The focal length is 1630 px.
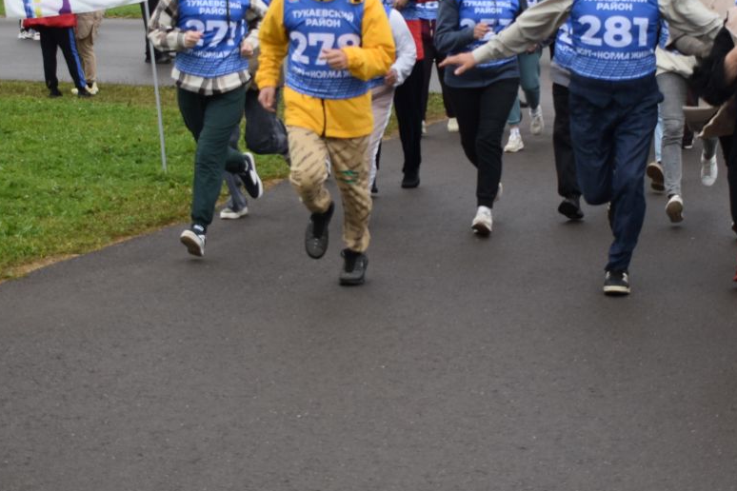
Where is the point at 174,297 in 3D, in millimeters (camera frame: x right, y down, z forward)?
(-1036, 276, 8769)

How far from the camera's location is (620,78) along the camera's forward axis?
890 cm

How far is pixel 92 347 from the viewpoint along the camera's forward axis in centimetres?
764

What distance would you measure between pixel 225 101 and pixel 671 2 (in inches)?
115

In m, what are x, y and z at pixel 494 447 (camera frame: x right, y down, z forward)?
(0.47, 0.75, 6.11)

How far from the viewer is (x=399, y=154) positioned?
14.8 m

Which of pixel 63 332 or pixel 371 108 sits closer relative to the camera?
pixel 63 332

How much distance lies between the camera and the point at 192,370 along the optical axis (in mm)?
7220

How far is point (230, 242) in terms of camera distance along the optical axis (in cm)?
1053

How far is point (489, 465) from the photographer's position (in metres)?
5.89

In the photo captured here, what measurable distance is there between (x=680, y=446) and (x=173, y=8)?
5057mm

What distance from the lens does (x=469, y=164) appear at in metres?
14.2

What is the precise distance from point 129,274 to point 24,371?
2239 mm

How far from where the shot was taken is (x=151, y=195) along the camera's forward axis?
12113 millimetres

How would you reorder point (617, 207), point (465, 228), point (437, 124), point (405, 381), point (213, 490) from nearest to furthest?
1. point (213, 490)
2. point (405, 381)
3. point (617, 207)
4. point (465, 228)
5. point (437, 124)

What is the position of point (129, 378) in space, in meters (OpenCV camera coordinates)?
(-1.03, 0.57, 7.10)

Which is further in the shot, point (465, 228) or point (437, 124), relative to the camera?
point (437, 124)

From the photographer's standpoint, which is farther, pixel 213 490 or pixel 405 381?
pixel 405 381

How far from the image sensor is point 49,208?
1146cm

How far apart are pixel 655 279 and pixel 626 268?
17.4 inches

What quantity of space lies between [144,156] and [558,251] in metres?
5.07

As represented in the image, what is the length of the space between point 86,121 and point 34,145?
6.32 ft

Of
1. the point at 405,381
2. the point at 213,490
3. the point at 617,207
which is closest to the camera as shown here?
the point at 213,490
